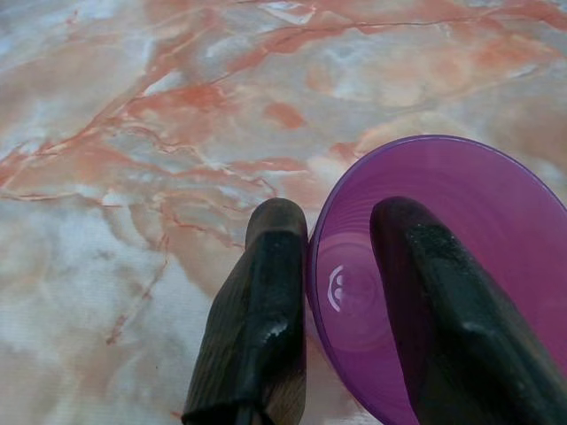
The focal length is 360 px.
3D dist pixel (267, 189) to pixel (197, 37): 15 centimeters.
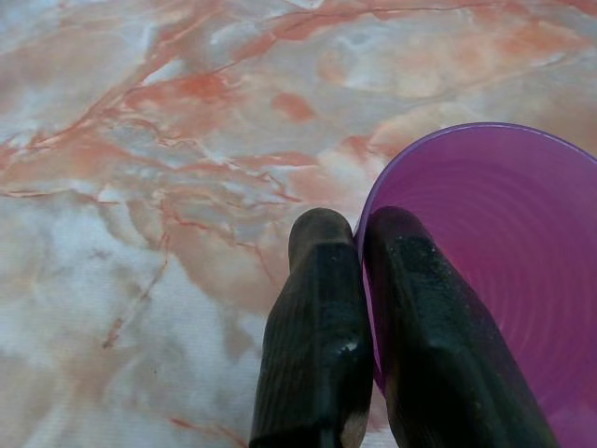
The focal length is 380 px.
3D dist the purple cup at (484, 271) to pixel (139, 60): 24 centimeters.
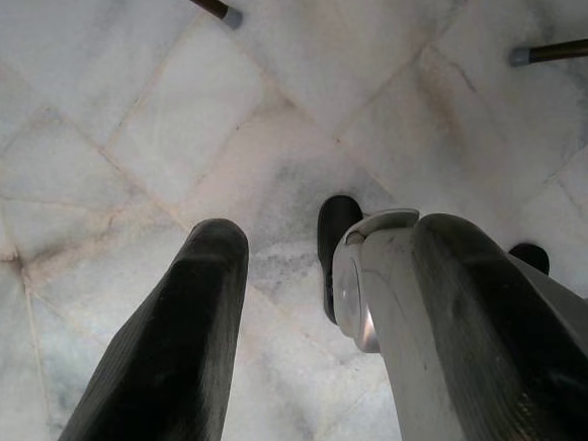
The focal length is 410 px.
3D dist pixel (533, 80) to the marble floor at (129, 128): 62 centimeters.
